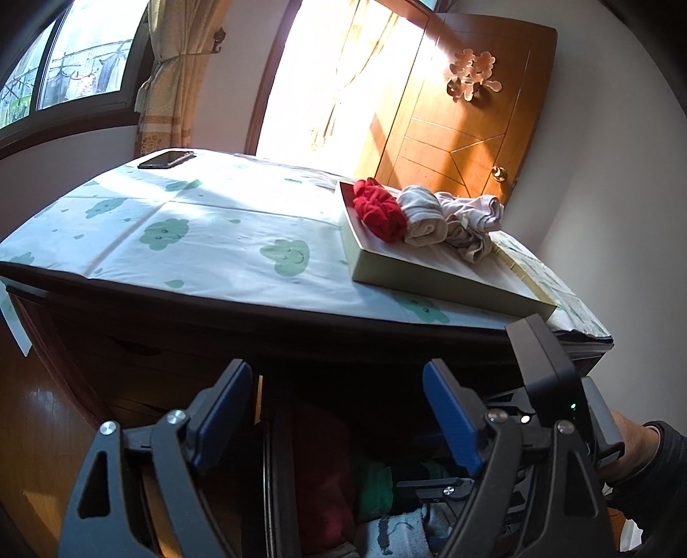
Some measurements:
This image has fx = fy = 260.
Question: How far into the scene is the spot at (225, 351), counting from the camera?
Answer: 16.5 cm

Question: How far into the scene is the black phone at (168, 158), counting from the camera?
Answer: 38.5 cm

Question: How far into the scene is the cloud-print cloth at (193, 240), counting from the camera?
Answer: 19.3 cm

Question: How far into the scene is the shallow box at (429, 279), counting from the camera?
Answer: 21.4 cm

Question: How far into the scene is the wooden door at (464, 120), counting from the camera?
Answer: 87.7 cm

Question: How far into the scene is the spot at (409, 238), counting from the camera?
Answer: 31.0 cm

